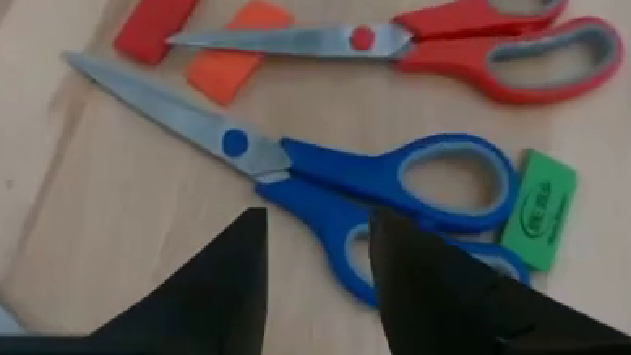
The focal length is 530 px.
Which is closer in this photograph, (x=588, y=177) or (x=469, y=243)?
(x=469, y=243)

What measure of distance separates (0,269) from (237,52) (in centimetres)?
11.9

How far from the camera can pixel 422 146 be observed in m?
0.20

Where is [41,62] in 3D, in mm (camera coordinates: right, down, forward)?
(-111, -47, 200)

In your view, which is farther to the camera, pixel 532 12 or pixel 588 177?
pixel 532 12

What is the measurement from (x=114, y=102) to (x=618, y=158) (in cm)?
20.8

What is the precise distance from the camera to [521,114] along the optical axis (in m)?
0.23

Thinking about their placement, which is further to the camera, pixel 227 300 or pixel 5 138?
pixel 5 138

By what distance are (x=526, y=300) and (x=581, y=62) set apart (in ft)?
0.68

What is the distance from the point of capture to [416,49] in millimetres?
221

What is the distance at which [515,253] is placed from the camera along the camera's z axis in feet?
0.65

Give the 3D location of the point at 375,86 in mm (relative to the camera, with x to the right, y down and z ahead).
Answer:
(25, -38, 221)

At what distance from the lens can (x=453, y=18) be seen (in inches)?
8.94

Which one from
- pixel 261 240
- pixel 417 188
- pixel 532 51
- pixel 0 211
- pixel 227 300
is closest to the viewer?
pixel 227 300

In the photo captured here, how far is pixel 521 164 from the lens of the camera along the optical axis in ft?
0.72

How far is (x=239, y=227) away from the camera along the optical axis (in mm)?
93

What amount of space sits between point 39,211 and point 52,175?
1.4 centimetres

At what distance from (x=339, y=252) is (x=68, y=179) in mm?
102

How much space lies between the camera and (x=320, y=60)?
221 millimetres

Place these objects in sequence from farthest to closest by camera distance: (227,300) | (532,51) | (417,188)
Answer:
1. (532,51)
2. (417,188)
3. (227,300)

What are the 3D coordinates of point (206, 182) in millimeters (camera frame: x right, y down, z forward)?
(-41, 2, 196)

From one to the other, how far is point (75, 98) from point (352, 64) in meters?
0.12

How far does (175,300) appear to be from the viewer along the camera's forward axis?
0.07m
